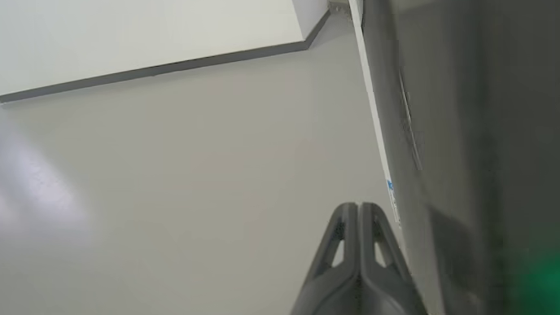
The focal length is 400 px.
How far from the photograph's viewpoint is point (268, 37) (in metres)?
1.493

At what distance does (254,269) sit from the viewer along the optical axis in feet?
2.376

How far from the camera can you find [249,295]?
679 mm

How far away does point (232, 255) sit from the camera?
768mm

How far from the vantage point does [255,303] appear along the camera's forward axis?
0.660m

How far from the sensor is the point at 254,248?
0.766m

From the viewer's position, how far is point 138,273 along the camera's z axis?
801 millimetres

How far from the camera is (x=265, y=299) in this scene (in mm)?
660
